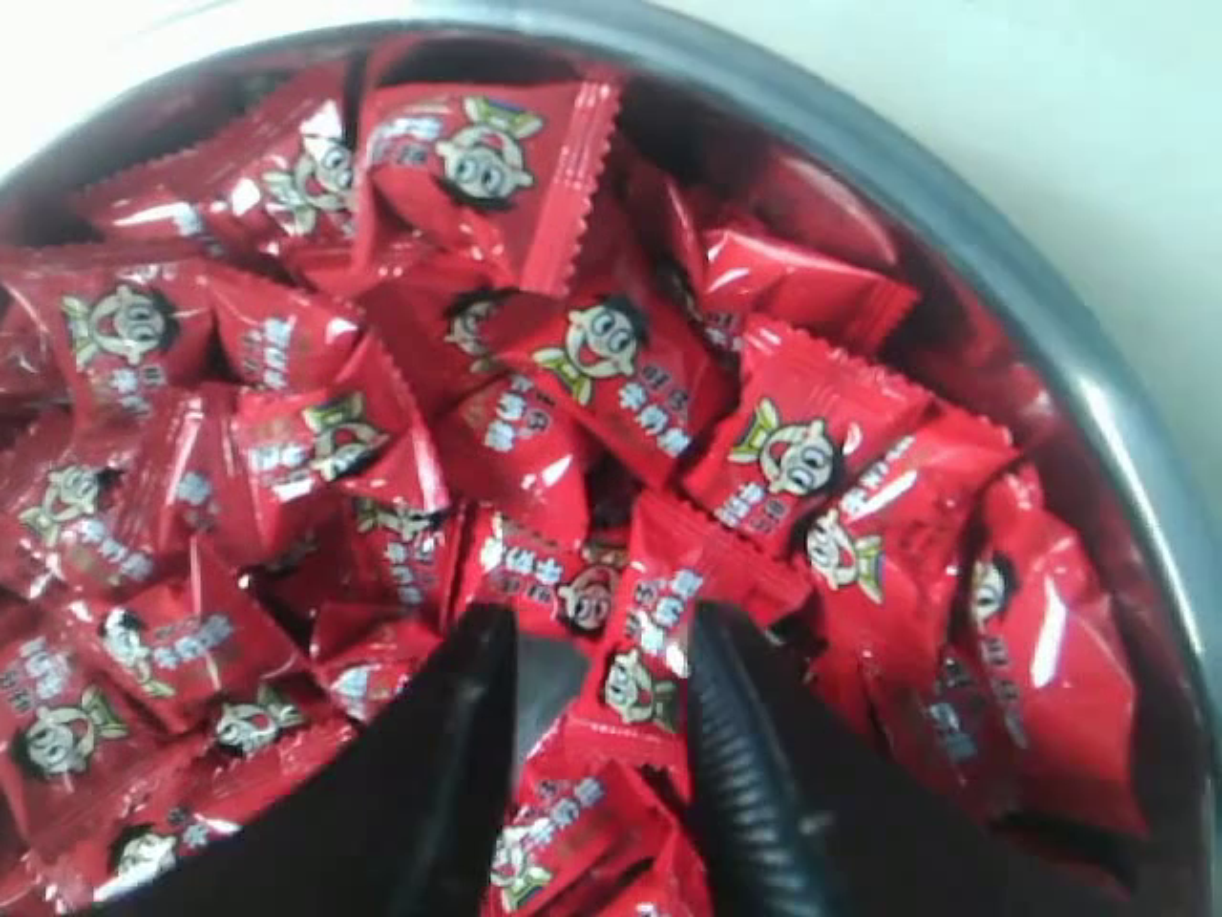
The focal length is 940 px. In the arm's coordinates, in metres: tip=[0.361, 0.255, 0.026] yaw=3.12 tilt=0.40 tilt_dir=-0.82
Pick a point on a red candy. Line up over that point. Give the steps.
Red candy: pixel (821, 411)
Going straight down, the gripper lands at: (645, 618)
Offset right in the image ≈ 0.025 m
Offset up in the image ≈ 0.032 m
Image right, in the arm's axes = (cos(yaw), sin(yaw)) = (cos(3.12), sin(3.12)) = (-1.000, 0.022)
Image up, in the arm's axes = (-sin(yaw), cos(yaw)) = (-0.022, -1.000)
Move = offset right · image right + offset up · image up = 0.025 · (-1.000, 0.022) + 0.032 · (-0.022, -1.000) = (-0.026, -0.031) m
Target = tip + move = (0.361, 0.255) + (-0.026, -0.031) = (0.335, 0.224) m
Length of the move = √((-0.026)² + (-0.031)²) = 0.040 m
Lined up already (within 0.02 m)? 0.040 ≥ 0.02, so no
